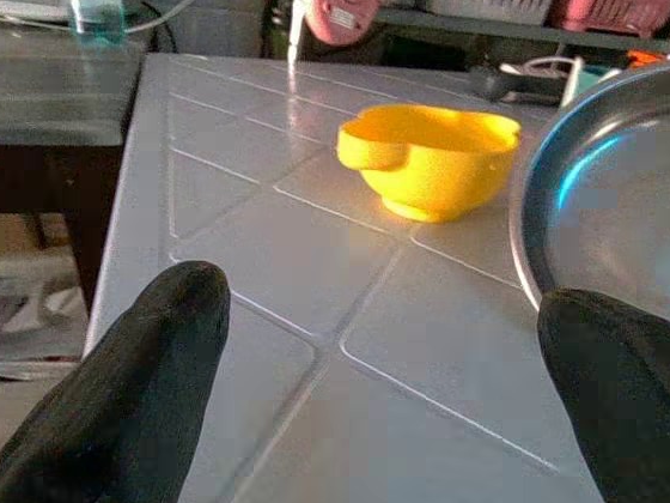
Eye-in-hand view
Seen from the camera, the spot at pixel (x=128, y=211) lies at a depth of 29 cm.
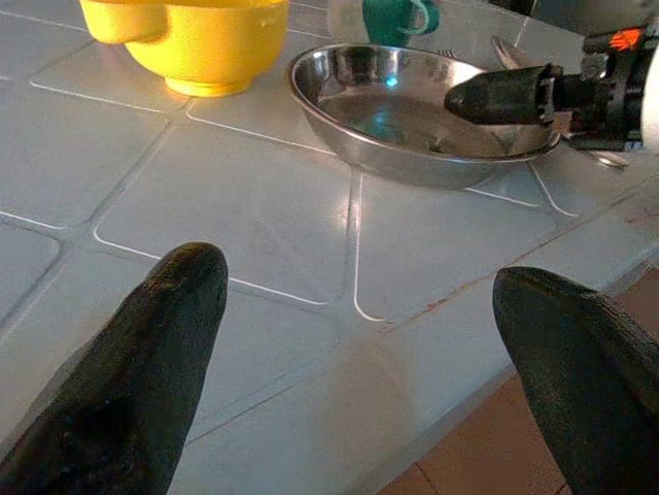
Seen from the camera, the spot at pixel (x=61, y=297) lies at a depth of 14 cm.
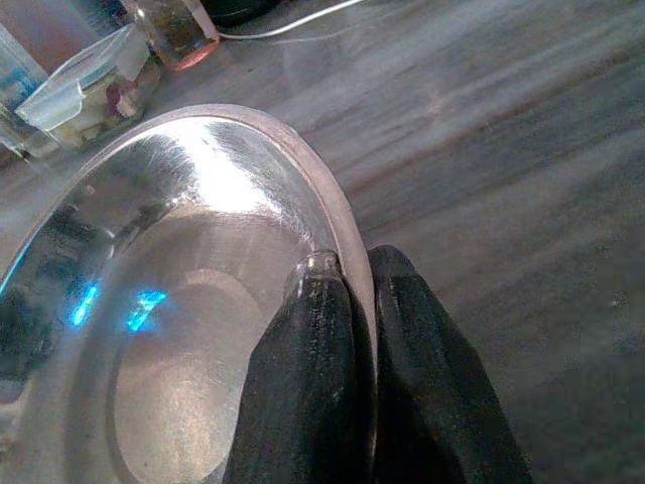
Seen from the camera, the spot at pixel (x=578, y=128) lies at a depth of 14 cm.
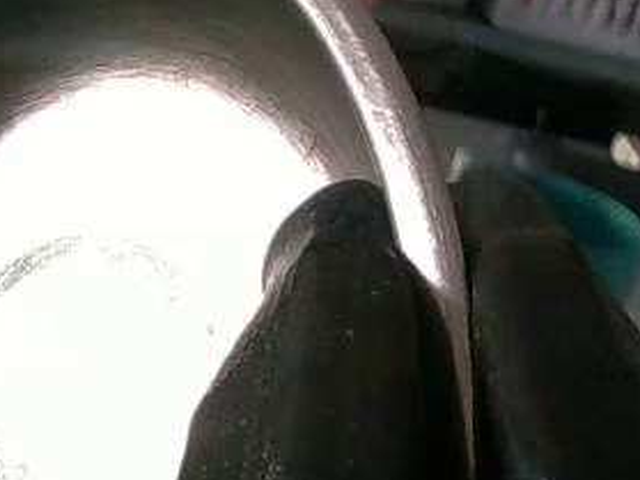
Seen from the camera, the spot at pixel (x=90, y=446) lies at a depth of 14 cm.
